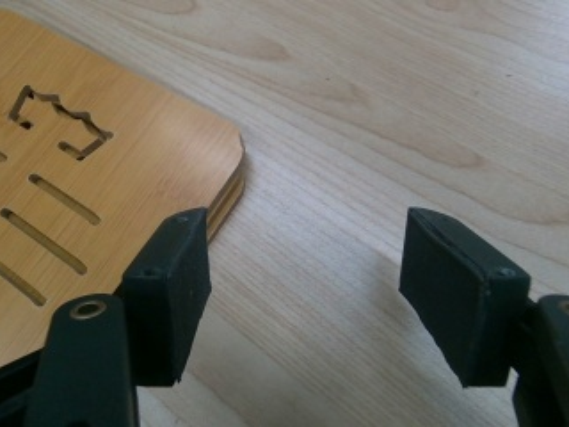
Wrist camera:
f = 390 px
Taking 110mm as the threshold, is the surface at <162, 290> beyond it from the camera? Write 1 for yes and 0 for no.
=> 0
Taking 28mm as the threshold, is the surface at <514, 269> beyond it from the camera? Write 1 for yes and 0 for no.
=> 1
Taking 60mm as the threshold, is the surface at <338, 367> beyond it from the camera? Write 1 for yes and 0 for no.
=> 1
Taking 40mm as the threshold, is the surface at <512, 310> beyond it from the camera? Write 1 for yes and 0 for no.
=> 1
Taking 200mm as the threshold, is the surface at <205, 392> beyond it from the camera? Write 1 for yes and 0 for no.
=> 0
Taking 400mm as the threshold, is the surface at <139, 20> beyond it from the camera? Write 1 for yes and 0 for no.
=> 0
